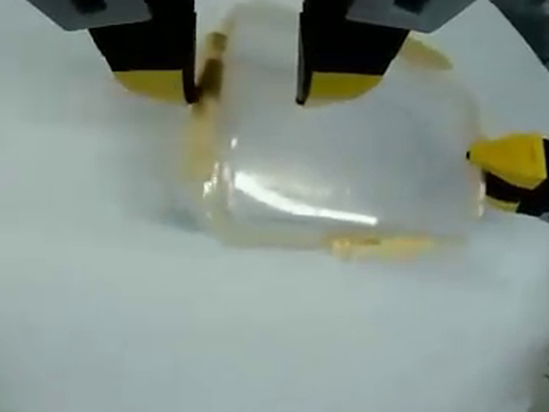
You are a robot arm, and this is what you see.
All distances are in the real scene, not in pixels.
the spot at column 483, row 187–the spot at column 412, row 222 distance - 2.9 in
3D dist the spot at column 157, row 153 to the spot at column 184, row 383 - 6.0 in
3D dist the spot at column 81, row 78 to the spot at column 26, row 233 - 3.8 in
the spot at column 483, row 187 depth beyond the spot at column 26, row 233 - 2.0 in
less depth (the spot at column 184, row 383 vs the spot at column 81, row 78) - the spot at column 81, row 78
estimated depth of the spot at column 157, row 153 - 7.1 in
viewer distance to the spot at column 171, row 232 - 7.3 in
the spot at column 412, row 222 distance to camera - 7.4 in
